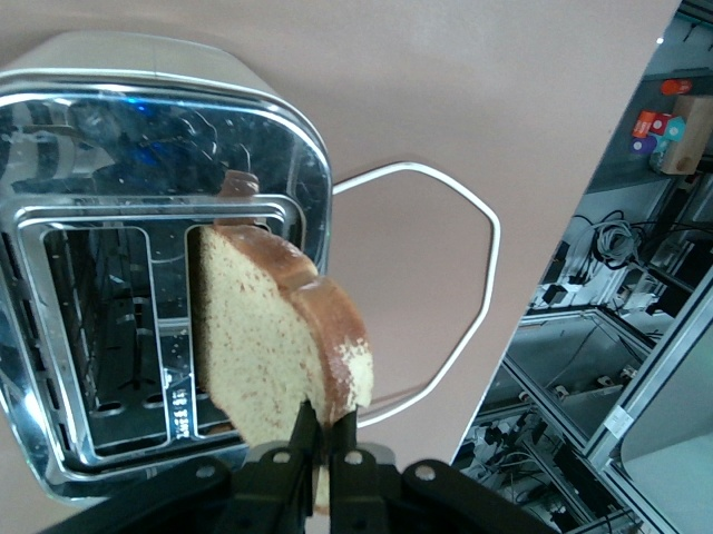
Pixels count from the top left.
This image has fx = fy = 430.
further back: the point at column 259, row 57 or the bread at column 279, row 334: point at column 259, row 57
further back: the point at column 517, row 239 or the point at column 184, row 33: point at column 517, row 239
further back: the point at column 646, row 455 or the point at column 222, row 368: point at column 646, row 455
